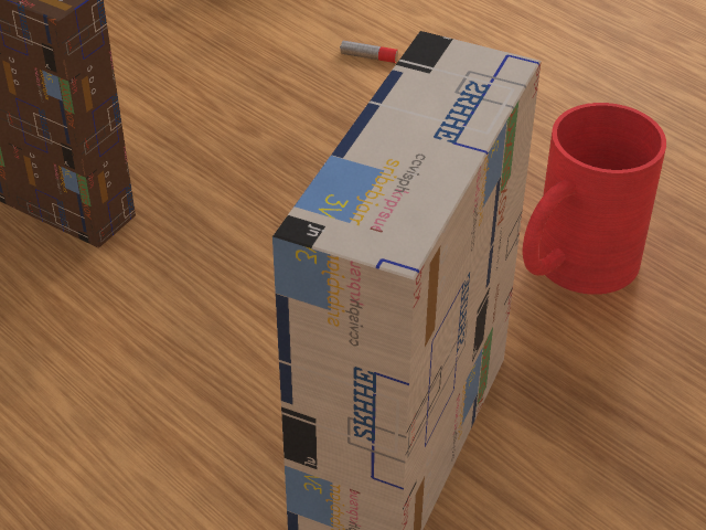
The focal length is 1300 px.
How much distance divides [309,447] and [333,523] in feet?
0.19

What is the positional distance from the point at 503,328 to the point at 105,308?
0.818 feet

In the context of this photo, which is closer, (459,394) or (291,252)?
(291,252)

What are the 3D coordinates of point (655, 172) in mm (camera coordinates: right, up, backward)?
(180, 55, -767)

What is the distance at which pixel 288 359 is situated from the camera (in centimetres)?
58.6

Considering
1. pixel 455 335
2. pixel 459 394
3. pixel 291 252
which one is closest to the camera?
pixel 291 252

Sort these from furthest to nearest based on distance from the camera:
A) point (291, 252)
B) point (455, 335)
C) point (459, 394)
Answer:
point (459, 394) → point (455, 335) → point (291, 252)

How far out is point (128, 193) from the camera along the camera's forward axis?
0.85 m

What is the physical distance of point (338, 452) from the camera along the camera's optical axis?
2.024 feet

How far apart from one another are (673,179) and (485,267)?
30.6cm

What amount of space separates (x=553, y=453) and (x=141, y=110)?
415 millimetres

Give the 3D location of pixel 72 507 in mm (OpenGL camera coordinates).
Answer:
(-151, -131, -701)

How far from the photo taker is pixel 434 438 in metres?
0.65

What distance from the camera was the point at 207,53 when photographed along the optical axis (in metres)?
1.01

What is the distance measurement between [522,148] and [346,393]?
6.23 inches

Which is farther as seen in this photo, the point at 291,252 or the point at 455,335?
the point at 455,335

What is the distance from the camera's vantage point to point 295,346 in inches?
22.75

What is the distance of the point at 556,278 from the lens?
82.4 cm

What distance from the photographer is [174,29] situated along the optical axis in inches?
40.71

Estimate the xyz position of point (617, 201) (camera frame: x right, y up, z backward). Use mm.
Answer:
(157, 38, -766)

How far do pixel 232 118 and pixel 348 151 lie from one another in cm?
38.8

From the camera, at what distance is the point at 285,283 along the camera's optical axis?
1.813 feet
